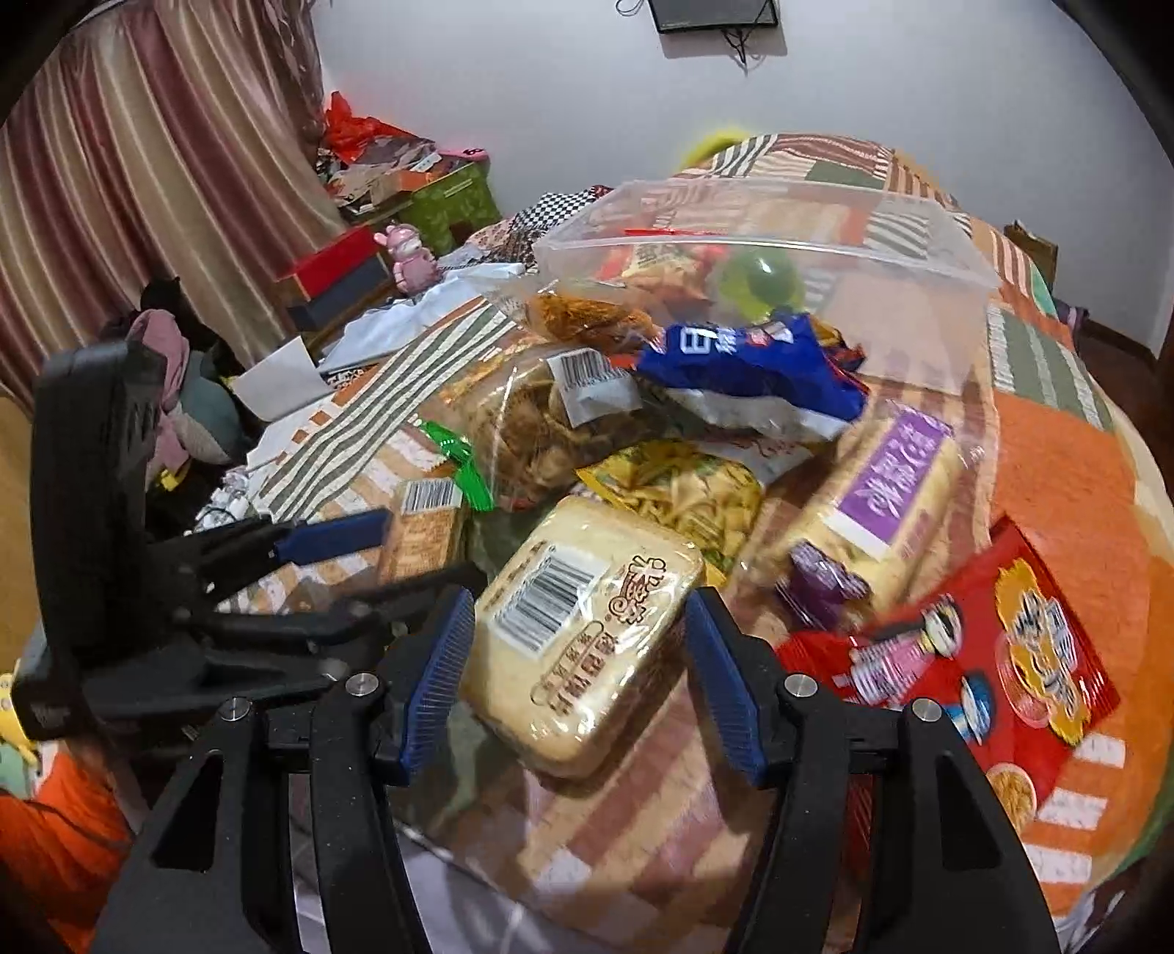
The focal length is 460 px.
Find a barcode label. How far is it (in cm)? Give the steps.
Location: (547, 599)
Endpoints: (512, 645), (582, 553)
Apparent size = √((582 − 512)² + (645 − 553)²) = 116 px
True size ≈ 3.2 cm
Depth = focal length × true size / apparent size = 460 × 3.2 / 116 = 12.7 cm
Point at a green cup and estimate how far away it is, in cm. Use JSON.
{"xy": [759, 278], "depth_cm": 19.5}
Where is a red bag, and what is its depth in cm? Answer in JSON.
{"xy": [654, 259], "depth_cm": 21.4}
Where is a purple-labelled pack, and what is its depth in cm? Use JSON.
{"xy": [879, 497], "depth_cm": 12.2}
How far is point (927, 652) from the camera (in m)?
0.077
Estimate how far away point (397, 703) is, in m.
0.072
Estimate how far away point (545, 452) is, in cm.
18.5
